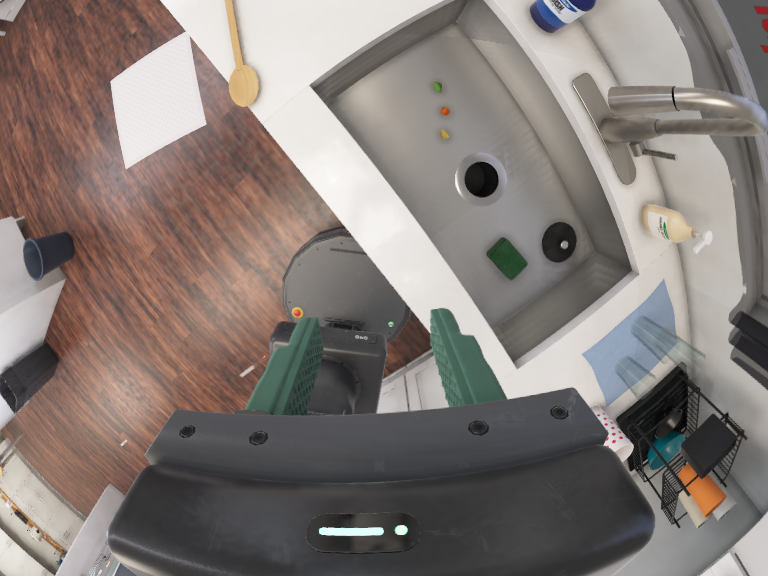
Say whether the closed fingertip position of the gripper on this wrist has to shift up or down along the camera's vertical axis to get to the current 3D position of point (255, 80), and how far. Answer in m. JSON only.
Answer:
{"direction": "up", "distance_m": 0.381}

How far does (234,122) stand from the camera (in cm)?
126.9

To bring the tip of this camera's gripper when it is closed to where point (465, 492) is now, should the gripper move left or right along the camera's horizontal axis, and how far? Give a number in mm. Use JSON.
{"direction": "right", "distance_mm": 19}

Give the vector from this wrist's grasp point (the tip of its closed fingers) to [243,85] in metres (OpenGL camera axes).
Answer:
(-0.243, 0.378, -0.294)

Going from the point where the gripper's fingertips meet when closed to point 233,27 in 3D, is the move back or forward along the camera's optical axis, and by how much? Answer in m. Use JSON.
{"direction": "forward", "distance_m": 0.245}

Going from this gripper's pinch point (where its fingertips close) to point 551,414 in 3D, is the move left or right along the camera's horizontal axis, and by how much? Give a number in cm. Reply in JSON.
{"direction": "right", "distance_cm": 4.4}

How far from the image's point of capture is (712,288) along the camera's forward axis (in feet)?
1.629

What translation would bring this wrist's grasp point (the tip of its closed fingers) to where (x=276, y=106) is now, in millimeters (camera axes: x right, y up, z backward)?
(-181, 334, -314)

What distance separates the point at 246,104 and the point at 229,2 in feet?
0.757

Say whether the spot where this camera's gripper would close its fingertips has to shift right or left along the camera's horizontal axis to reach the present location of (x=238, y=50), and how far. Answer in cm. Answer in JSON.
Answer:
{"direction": "left", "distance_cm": 25.4}

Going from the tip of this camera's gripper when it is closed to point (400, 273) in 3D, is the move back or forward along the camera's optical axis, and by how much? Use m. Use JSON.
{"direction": "forward", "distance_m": 0.425}

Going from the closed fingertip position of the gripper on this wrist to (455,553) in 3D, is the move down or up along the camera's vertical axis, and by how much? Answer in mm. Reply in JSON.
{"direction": "down", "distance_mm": 20}

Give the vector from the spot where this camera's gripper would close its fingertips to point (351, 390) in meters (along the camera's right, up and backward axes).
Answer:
(-0.063, -0.190, -0.482)

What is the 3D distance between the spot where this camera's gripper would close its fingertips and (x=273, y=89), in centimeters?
50.9

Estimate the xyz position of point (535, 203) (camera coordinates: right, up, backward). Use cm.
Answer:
(38.4, 21.4, -74.2)

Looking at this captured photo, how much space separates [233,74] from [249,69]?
31mm

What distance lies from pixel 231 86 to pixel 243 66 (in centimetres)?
4.2

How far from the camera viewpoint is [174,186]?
135.7 centimetres

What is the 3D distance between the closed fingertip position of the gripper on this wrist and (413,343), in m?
1.555

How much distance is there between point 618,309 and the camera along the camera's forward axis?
2.060 feet
